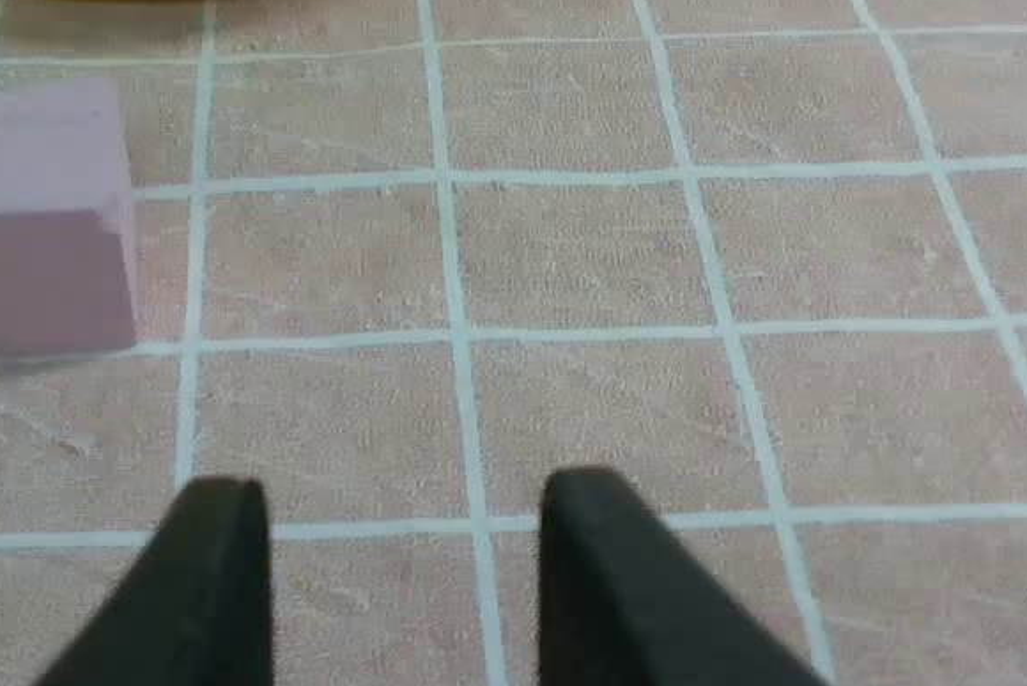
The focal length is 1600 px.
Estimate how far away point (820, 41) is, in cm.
34.5
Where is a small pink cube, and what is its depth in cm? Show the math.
Pixel: (22, 151)
Endpoints: (19, 90), (30, 354)
Apparent size = sqrt((30 - 19)^2 + (354 - 90)^2) = 264 px
True size: about 4.7 cm
Depth = focal length * true size / apparent size = 1600 * 4.7 / 264 = 28.5 cm
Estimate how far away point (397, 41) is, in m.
0.35
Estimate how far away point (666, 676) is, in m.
0.09
